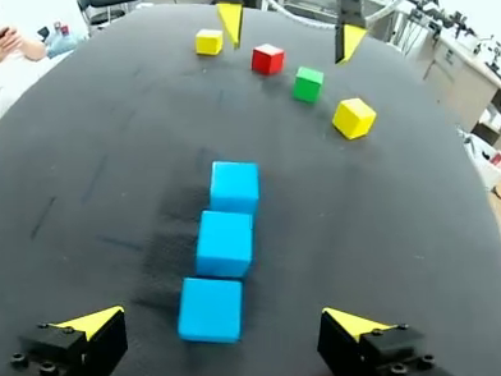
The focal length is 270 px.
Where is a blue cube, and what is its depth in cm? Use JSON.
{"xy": [211, 301], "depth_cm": 13.2}
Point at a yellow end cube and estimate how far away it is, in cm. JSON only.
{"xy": [355, 118], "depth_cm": 23.1}
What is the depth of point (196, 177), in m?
0.213
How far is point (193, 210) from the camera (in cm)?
19.7
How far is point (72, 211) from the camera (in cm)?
19.0
